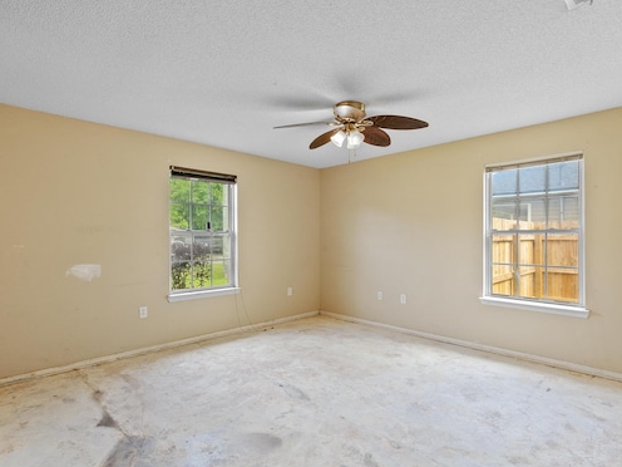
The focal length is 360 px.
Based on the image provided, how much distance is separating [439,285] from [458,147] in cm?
160

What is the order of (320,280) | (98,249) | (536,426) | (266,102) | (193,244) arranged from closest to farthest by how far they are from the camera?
(536,426), (266,102), (98,249), (193,244), (320,280)

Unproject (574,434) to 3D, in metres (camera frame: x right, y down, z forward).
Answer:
(1.63, 1.24, 2.25)

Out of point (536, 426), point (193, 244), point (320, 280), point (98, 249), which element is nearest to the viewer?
point (536, 426)

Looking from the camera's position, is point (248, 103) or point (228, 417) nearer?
point (228, 417)

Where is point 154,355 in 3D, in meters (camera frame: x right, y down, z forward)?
(-1.60, 1.25, 3.75)

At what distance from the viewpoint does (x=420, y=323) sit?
14.6 feet

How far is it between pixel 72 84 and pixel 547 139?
410 centimetres

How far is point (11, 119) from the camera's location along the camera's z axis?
3053 millimetres

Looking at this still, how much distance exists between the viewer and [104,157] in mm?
3576

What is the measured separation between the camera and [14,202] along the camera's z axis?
10.0 ft

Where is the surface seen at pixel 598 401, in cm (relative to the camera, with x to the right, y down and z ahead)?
(214, 124, 269)

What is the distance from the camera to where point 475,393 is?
9.32 feet

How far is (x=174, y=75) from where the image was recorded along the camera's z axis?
2524 millimetres

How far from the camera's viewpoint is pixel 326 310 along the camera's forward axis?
5.61 meters

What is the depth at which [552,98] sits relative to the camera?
286 centimetres

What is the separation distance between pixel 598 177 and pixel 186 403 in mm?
3894

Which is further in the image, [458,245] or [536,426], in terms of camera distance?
[458,245]

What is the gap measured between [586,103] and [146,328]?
461 centimetres

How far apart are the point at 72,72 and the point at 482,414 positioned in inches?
144

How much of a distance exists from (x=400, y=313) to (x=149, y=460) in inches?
131

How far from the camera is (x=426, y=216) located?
4.39 metres

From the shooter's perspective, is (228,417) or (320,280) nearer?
(228,417)
